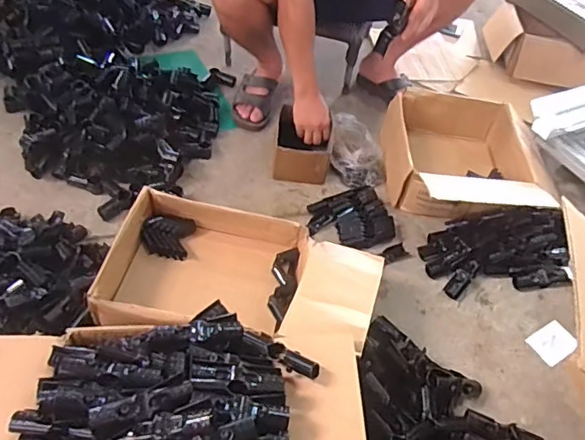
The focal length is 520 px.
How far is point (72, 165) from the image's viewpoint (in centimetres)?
113.6

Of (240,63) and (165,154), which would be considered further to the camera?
(240,63)

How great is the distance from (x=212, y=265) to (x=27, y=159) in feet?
1.675

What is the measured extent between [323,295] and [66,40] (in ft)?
3.472

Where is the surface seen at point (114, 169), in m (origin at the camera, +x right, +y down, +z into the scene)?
(-0.399, -0.114, 1.169)

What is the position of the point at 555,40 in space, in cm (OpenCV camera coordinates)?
(80.7, -54.9, 159.5)

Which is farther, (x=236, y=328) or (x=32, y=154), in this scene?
(x=32, y=154)

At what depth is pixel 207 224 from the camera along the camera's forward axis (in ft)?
3.438

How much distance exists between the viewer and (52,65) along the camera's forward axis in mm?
1364

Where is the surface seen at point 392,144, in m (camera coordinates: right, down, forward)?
(0.249, -0.187, 1.293)

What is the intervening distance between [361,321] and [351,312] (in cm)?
2.2

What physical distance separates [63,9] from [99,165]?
0.580 meters

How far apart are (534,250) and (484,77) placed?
76.3cm

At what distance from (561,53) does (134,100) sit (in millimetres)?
1272

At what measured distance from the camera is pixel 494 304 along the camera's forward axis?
109.0 cm

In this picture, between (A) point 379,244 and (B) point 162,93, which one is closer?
(A) point 379,244

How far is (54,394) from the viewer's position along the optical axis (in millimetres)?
655

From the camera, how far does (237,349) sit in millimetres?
811

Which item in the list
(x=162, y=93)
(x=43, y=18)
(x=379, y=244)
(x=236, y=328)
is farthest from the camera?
(x=43, y=18)

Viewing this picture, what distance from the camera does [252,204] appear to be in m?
1.214

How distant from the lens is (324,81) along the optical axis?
4.902ft

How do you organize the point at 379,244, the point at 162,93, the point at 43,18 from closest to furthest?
the point at 379,244
the point at 162,93
the point at 43,18

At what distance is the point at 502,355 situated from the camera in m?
1.012
